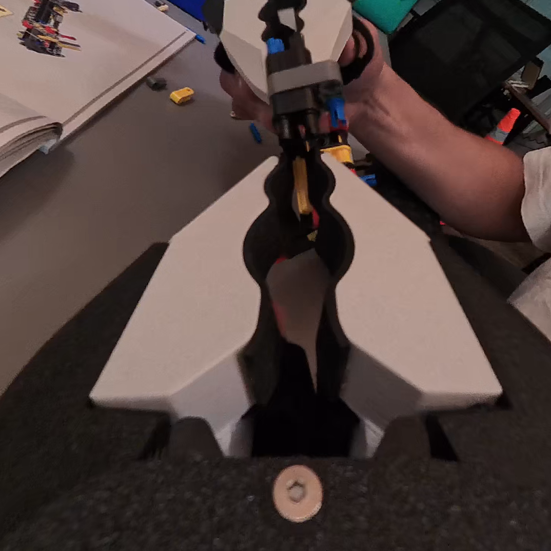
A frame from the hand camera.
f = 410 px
distance camera to point column 62, row 338: 0.08 meters
farther from viewpoint point column 40, row 366 vs point column 162, row 124: point column 162, row 124
estimated depth of point column 183, row 43: 0.39 meters
closer to viewer point column 35, row 80 vs point column 514, row 246: point column 35, row 80
point column 58, row 137 depth value: 0.23 meters
